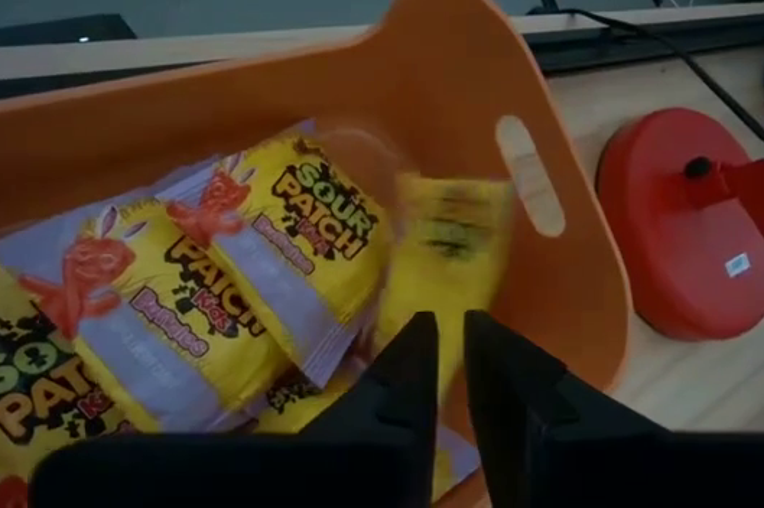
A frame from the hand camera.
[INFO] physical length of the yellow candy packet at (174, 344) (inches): 3.0
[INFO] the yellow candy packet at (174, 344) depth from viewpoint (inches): 4.9
